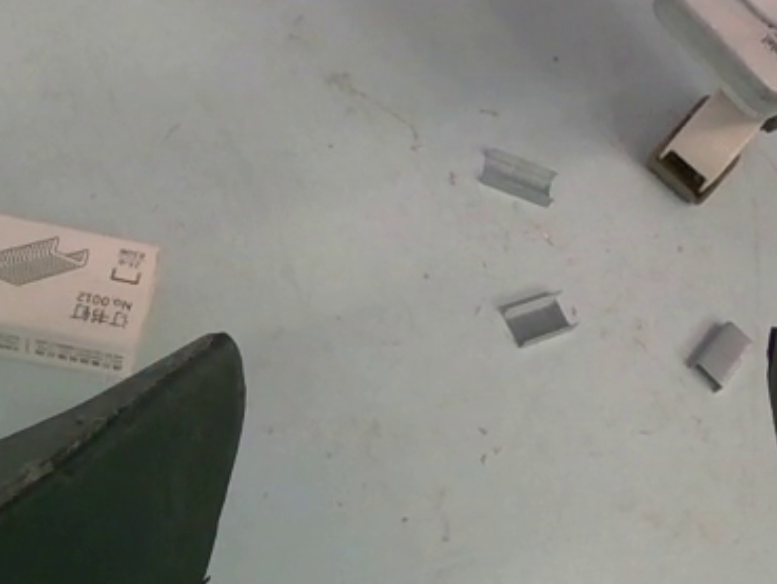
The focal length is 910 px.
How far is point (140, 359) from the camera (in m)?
0.243
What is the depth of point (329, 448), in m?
0.251
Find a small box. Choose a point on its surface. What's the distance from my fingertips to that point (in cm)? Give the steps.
Where the fingertips would meet: pixel (504, 356), depth ≈ 14.9 cm
Small box: pixel (34, 292), depth ≈ 22.4 cm
Ahead = object depth − fingertip depth = 22.4 − 14.9 = 7.5 cm
Right of the fingertips ≈ -11.8 cm
Down from the fingertips ≈ -0.7 cm
Distance = √(ahead² + right² + down²) = √(7.5² + (-11.8)² + (-0.7)²) = 14.0 cm
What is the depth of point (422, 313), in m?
0.285
